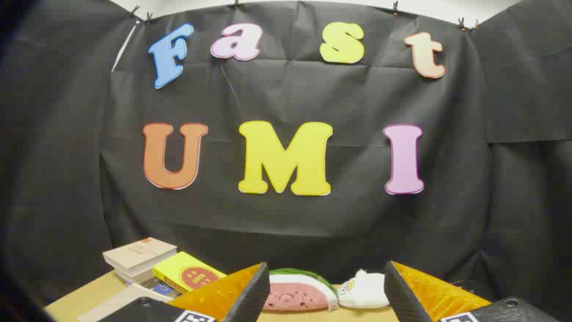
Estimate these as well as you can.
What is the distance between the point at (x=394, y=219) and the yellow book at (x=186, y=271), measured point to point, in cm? It comes to 77.5 cm.
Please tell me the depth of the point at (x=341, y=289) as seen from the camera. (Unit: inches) Somewhere near 23.3 in.
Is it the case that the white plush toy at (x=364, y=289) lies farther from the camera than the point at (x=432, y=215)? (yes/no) no
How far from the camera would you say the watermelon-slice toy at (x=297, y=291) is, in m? Its depth is about 0.566 m.
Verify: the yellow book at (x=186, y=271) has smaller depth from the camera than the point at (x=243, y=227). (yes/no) yes
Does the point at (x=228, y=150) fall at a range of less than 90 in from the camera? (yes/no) yes
